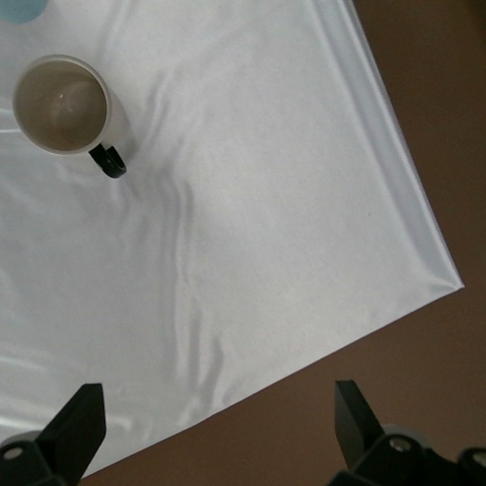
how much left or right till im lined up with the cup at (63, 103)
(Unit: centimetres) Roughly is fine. 20 to the left
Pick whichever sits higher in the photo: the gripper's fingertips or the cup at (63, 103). the cup at (63, 103)
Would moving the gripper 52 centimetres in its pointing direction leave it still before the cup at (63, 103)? no
